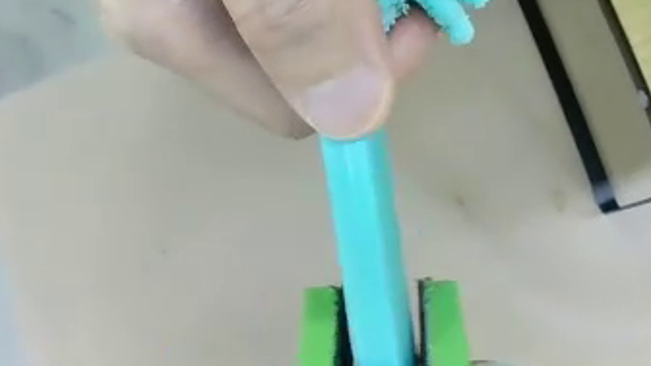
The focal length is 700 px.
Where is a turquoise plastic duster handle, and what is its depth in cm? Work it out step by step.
Pixel: (359, 206)
Edge pixels: (353, 353), (413, 344)
Apparent size = √((413 - 353)² + (353 - 344)²) = 61 px
True size ≈ 1.1 cm
Depth = focal length × true size / apparent size = 700 × 1.1 / 61 = 12.6 cm
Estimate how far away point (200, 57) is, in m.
0.127
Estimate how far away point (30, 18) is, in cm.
157.7
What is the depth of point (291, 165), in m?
0.435
